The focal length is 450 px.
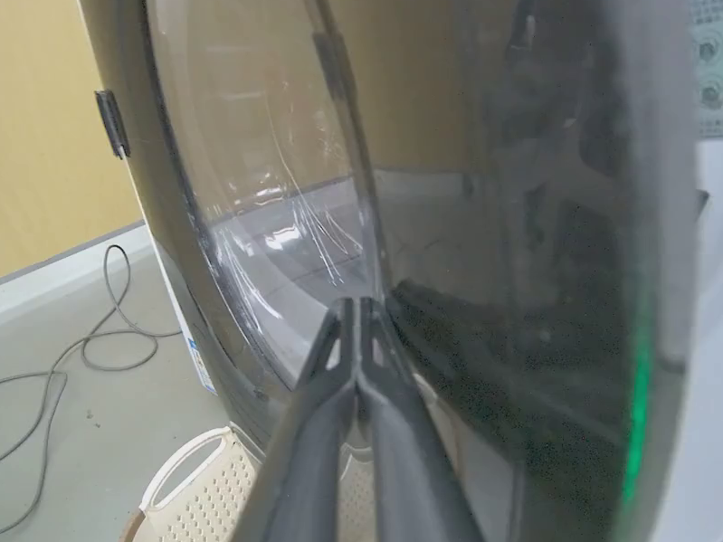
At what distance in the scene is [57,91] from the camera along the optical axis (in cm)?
90.6

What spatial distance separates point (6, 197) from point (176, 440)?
65.7cm

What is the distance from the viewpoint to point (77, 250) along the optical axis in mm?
1056

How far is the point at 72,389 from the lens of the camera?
0.748 m

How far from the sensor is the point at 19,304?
95.3 cm

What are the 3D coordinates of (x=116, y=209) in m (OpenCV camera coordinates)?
(-0.612, -0.154, 1.094)

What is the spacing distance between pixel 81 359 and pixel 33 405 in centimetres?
11.3

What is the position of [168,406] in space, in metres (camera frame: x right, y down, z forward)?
(-0.317, 0.223, 0.713)

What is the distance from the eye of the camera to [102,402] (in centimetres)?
72.3

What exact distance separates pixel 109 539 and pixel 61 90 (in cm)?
86.7

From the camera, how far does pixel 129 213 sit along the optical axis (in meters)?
1.128

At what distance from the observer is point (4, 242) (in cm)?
91.6

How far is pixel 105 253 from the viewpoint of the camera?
3.634 ft

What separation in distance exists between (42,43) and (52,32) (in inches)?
1.27

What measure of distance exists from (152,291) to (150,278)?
60 millimetres

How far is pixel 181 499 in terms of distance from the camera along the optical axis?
474mm

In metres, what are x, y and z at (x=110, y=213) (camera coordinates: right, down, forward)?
(-0.621, -0.142, 1.086)
